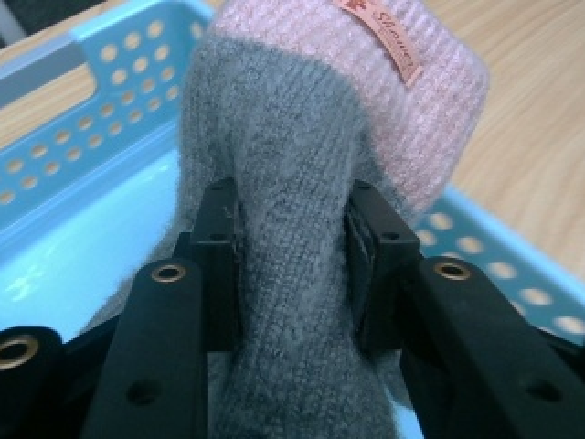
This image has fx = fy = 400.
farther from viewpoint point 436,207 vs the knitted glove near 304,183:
Point 436,207
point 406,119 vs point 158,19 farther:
Point 158,19
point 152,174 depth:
9.9 in
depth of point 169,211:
9.5 in
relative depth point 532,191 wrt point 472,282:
7.8 in
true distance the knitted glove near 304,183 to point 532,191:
9.3 in
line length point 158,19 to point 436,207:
7.0 in
